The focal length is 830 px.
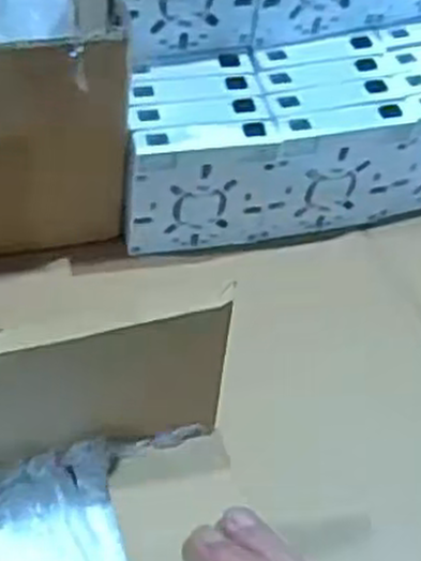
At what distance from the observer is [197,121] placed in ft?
1.66

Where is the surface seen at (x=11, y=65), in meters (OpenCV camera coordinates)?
(-0.099, -0.106, 0.421)

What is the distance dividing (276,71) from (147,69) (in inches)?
3.17

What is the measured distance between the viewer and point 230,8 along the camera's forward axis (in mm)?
528

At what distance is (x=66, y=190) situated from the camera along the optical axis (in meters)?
0.50

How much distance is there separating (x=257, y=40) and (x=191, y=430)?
29.1 cm

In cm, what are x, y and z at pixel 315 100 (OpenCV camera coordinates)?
(6.2, -10.7, 52.9)

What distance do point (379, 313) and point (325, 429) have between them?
0.08 meters

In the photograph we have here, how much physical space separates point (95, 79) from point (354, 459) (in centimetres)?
28.1

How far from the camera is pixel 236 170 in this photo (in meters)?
0.51

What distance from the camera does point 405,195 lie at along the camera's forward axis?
1.923 ft

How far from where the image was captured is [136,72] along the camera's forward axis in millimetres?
528

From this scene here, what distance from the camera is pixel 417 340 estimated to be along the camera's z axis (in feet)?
1.76

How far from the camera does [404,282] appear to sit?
1.805 feet

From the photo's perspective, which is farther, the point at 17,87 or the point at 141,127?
the point at 141,127

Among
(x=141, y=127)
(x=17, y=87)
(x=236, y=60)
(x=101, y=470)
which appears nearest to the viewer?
(x=101, y=470)

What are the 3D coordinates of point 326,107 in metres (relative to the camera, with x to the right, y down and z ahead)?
(0.068, -0.102, 0.526)

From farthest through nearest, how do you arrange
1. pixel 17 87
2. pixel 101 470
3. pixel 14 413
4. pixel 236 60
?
pixel 236 60 → pixel 17 87 → pixel 14 413 → pixel 101 470

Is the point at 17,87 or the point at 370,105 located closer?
the point at 17,87

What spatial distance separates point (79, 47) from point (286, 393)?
26.5 cm

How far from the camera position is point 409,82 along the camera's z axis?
548 mm

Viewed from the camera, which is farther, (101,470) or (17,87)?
(17,87)

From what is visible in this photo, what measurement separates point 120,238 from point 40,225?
57 mm
